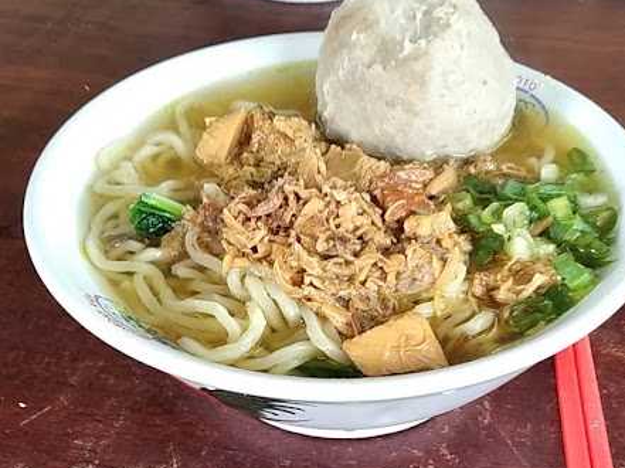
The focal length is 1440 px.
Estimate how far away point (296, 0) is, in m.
0.65
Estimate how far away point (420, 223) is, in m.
0.43
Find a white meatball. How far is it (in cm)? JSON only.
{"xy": [415, 73], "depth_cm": 43.0}
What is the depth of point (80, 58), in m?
0.61
